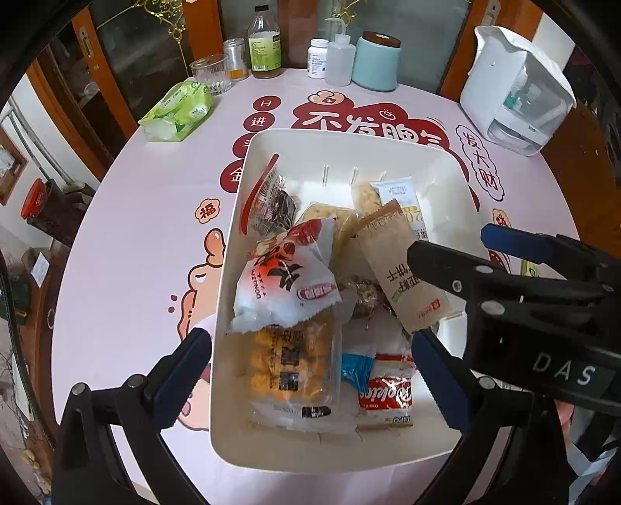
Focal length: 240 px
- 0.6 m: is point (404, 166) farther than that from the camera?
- nope
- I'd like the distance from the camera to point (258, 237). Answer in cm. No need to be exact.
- I'd estimate 23 cm.
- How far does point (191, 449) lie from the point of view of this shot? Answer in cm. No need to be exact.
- The camera is 18 cm from point (191, 449).
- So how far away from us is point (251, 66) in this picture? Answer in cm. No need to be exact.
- It's roughly 41 cm from the lens.
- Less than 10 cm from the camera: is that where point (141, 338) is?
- nope
